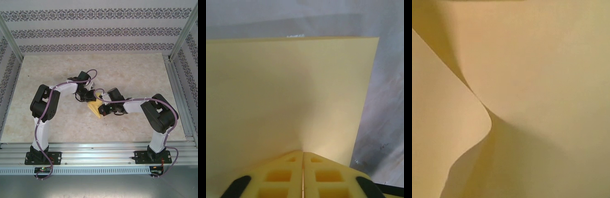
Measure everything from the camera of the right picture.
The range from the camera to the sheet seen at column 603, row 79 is 9 cm.
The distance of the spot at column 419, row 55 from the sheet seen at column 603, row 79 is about 5 cm.
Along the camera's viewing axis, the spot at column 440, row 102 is 10 cm out.
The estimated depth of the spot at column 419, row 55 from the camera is 10 cm.
